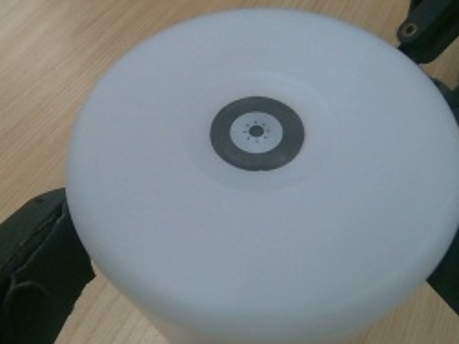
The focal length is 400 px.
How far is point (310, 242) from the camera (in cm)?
6.2
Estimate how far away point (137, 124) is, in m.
0.076
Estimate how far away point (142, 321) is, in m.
0.181
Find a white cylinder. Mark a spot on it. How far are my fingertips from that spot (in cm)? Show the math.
Where the fingertips would meet: pixel (245, 208), depth ≈ 11.4 cm
White cylinder: pixel (266, 239), depth ≈ 6.3 cm
Ahead = object depth - fingertip depth = 6.3 - 11.4 = -5.1 cm
Right of the fingertips ≈ -0.1 cm
Down from the fingertips ≈ 0.2 cm
Straight-line distance = √(ahead² + right² + down²) = √((-5.1)² + (-0.1)² + 0.2²) = 5.1 cm
